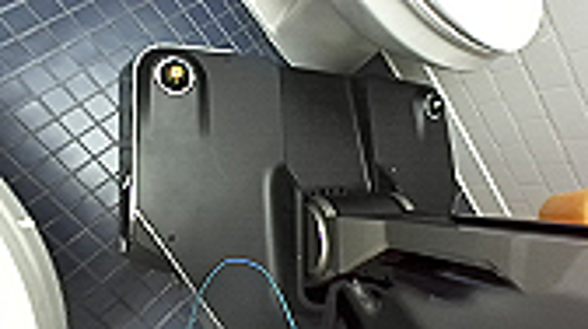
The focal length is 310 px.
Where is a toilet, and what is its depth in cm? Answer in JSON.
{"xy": [449, 33], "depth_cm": 47.2}
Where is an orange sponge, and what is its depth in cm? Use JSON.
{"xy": [565, 208], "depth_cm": 35.6}
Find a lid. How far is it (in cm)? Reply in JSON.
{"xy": [498, 22], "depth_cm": 49.6}
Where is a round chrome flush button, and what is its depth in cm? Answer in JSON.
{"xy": [173, 75], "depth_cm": 43.0}
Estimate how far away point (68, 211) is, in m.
0.62
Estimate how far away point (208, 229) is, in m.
0.44
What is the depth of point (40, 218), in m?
0.60
